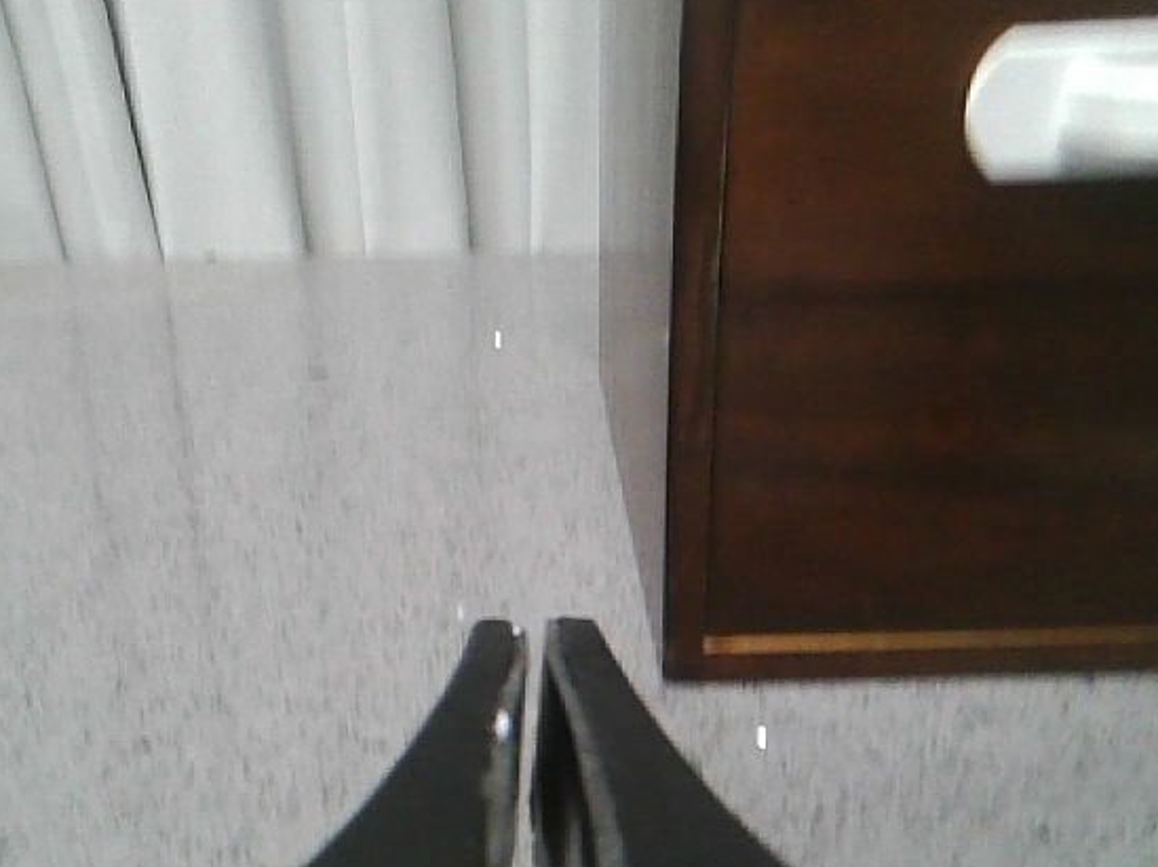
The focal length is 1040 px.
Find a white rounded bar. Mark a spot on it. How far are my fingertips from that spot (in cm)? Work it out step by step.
Where the fingertips would meet: at (529, 694), depth ≈ 11.6 cm
White rounded bar: at (1091, 93), depth ≈ 23.7 cm
Forward = object depth − fingertip depth = 23.7 − 11.6 = 12.1 cm
Right of the fingertips ≈ 12.6 cm
Down from the fingertips ≈ -10.2 cm
Distance = √(forward² + right² + down²) = √(12.1² + 12.6² + (-10.2)²) = 20.2 cm
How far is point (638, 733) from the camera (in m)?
0.088
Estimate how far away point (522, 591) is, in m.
0.369
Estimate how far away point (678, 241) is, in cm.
26.2
